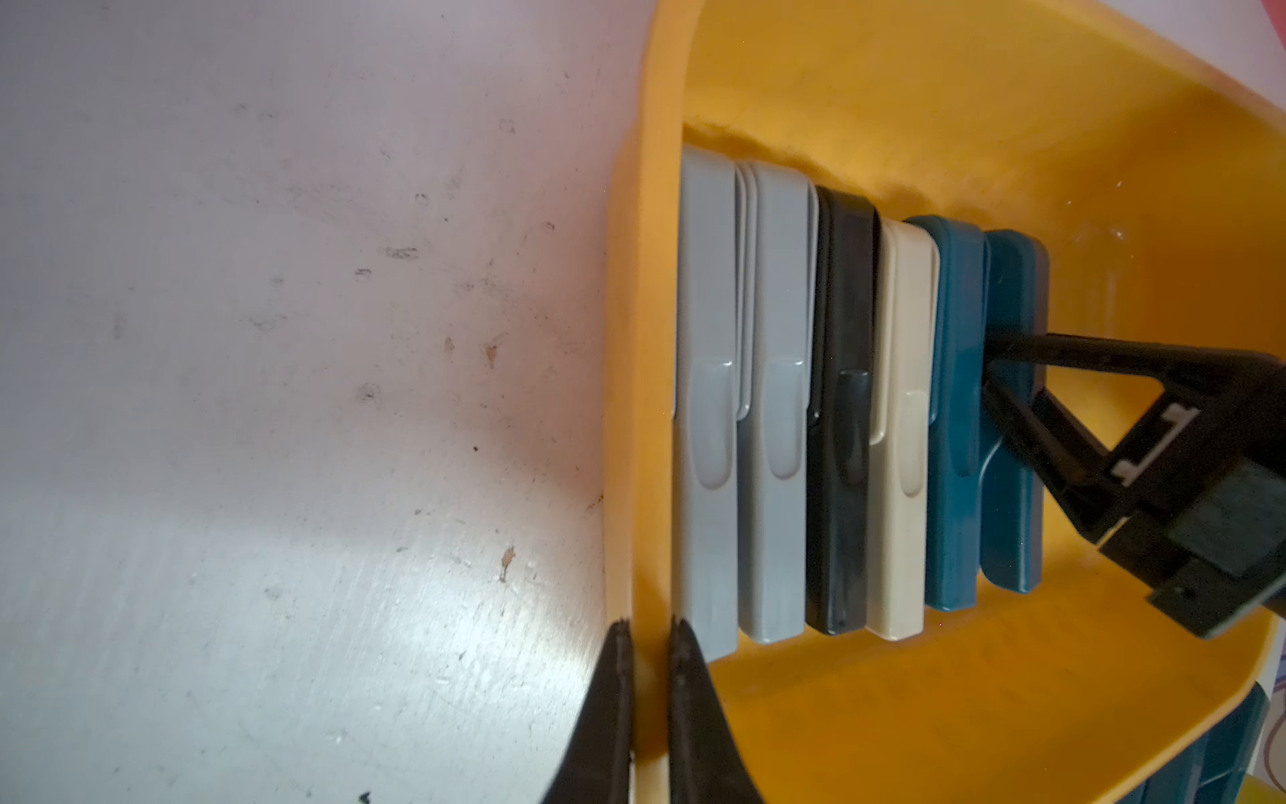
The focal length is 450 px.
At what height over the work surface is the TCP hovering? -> About 61 mm.
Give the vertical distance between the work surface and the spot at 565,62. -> About 0 mm.
